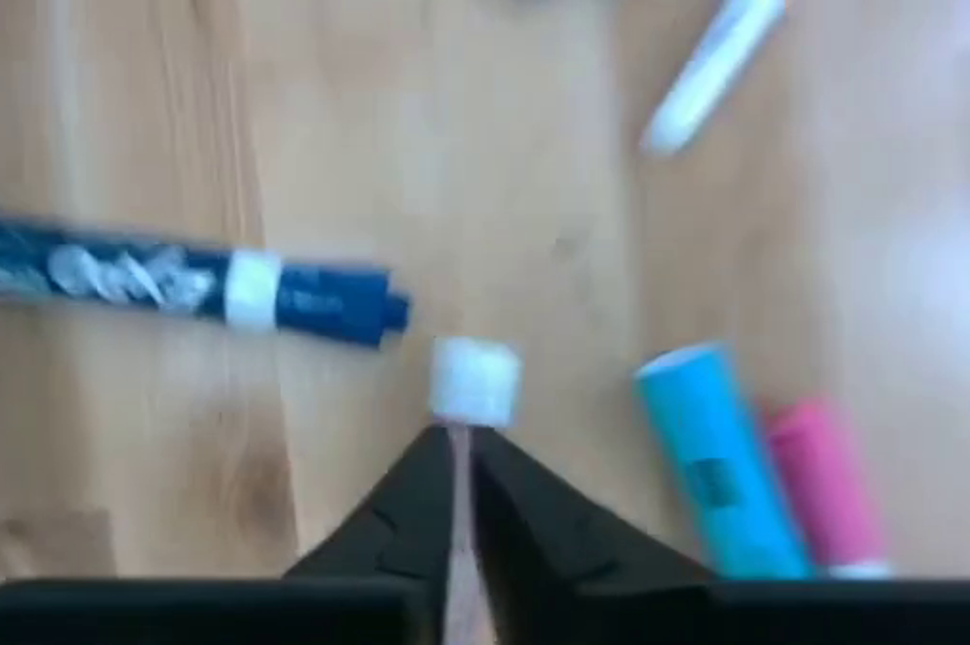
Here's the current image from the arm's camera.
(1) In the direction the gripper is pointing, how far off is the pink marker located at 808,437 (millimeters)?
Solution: 28 millimeters
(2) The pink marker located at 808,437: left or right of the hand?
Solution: right
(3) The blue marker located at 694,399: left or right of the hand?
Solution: right
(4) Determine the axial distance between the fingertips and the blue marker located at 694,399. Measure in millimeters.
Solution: 24 millimeters
